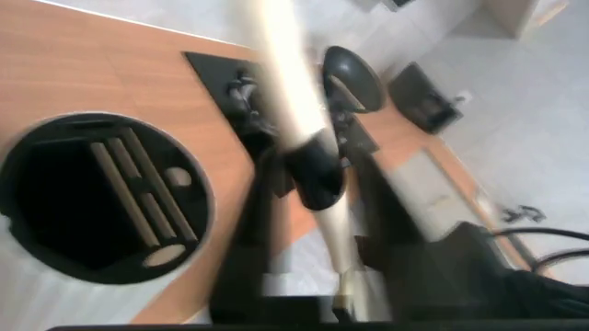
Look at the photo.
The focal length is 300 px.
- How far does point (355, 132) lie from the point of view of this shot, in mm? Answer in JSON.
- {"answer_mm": 1046}
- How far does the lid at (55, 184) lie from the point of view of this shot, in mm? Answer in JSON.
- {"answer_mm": 182}
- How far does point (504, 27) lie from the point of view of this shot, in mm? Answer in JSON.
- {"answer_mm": 1521}
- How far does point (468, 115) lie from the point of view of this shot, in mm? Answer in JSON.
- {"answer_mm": 1711}
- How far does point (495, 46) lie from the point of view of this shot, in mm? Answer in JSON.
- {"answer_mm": 1570}
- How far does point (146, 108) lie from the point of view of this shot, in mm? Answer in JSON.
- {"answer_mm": 536}
